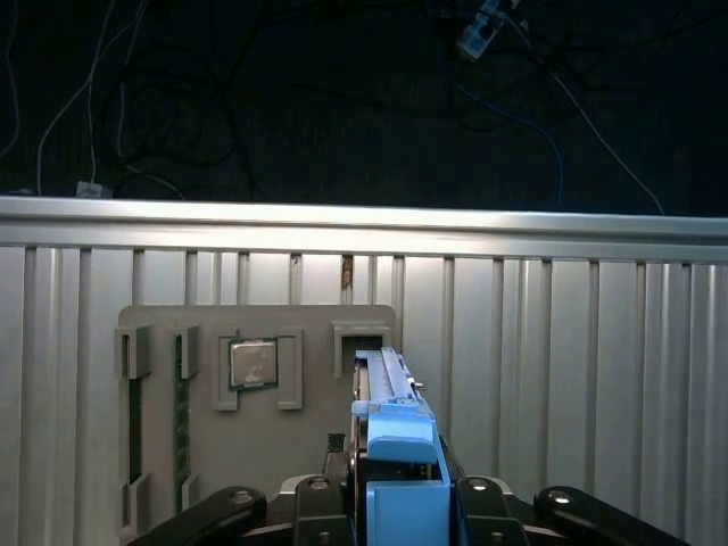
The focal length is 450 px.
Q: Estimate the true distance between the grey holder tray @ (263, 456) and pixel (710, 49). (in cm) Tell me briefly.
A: Somewhere around 154.1 cm.
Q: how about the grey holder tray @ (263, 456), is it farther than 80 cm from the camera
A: no
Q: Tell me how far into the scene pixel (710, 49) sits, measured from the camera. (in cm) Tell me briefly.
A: 121.2 cm.
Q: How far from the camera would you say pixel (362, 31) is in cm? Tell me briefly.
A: It's roughly 116.5 cm from the lens.
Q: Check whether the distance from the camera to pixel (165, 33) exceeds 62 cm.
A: yes
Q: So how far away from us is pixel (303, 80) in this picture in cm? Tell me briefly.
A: About 115.8 cm.
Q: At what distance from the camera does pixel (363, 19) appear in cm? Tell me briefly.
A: Approximately 116.5 cm.
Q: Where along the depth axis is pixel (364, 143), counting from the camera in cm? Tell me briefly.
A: Roughly 116.7 cm.
